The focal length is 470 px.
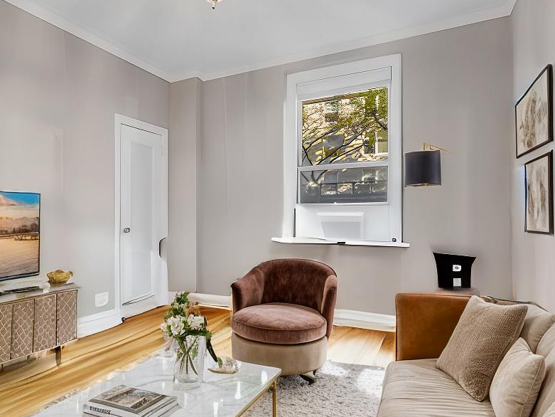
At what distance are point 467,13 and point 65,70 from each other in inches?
141

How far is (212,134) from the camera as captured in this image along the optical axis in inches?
219

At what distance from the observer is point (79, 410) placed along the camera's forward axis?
175 cm

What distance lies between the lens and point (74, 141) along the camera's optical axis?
404 cm

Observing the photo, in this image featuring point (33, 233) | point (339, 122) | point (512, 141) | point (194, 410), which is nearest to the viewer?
point (194, 410)

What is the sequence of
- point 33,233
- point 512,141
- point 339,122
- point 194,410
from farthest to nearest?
1. point 339,122
2. point 512,141
3. point 33,233
4. point 194,410

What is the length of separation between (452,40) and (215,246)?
3.15 metres

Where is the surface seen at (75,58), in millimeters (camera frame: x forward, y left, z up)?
(4089, 1868, 1369)

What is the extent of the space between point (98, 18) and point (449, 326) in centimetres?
367

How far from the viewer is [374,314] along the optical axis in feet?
15.6

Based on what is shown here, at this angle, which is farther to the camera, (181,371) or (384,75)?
(384,75)

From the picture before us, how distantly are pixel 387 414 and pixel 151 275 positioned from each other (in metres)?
3.86

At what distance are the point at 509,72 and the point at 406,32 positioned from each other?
0.97 meters

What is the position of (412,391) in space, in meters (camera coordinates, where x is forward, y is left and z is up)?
(2.08, -0.56, -0.79)

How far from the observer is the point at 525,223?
3.61m

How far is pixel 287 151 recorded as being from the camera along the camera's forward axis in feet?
17.0

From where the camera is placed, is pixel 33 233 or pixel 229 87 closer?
pixel 33 233

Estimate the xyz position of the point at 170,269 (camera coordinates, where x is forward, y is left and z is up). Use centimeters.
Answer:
(557, 135, -75)

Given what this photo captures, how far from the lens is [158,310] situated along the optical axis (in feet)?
17.1

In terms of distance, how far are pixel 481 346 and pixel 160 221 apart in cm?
401

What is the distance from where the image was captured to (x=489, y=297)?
258 centimetres

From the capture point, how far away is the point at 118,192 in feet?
15.2

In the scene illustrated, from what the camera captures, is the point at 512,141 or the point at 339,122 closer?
the point at 512,141
